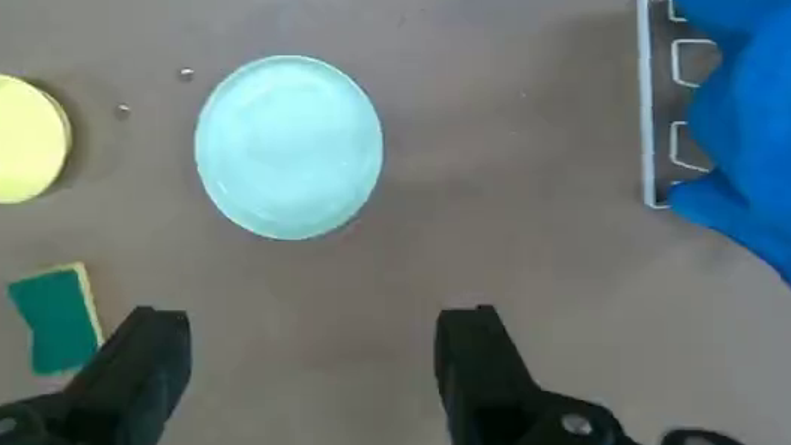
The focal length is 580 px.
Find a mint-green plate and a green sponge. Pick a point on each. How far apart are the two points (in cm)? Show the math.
Mint-green plate: pixel (286, 129), depth ~ 58.7 cm
Green sponge: pixel (54, 298), depth ~ 58.2 cm
Gap across the image ~ 29.1 cm
Depth gap = 58.7 - 58.2 = 0.5 cm
Distance = sqrt(gap across the image**2 + depth gap**2) = sqrt(29.1**2 + 0.5**2) = 29.1 cm
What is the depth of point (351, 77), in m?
0.59
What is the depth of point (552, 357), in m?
0.65
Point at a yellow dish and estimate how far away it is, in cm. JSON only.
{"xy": [0, 138], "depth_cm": 56.5}
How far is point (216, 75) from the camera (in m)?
0.58
